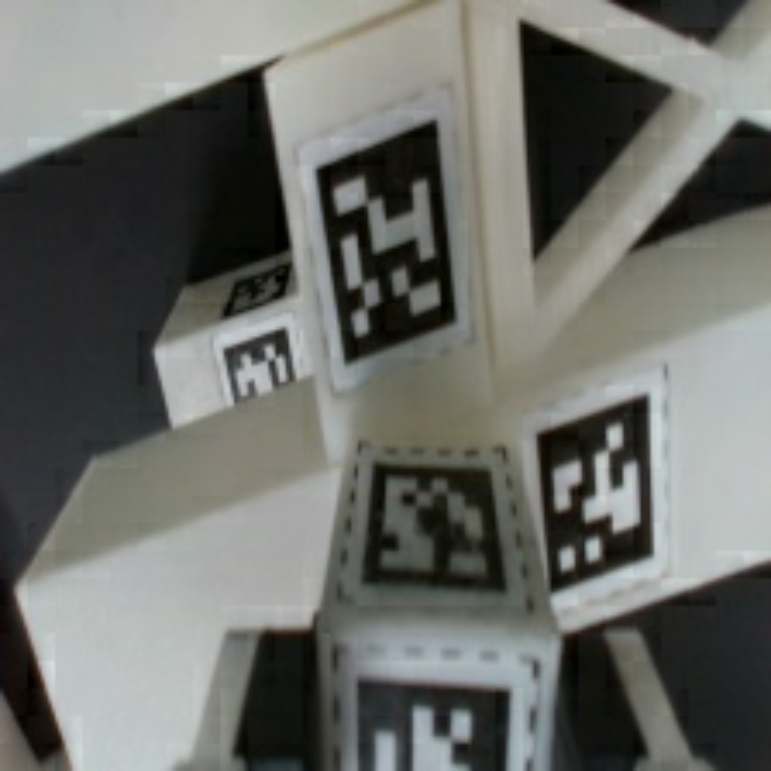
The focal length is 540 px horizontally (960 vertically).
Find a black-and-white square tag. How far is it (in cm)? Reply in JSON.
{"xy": [380, 194], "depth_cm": 9.0}
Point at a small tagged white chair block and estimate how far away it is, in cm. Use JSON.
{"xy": [438, 641], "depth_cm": 6.5}
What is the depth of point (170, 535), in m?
0.100
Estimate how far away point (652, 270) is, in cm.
11.5
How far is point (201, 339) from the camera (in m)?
0.165
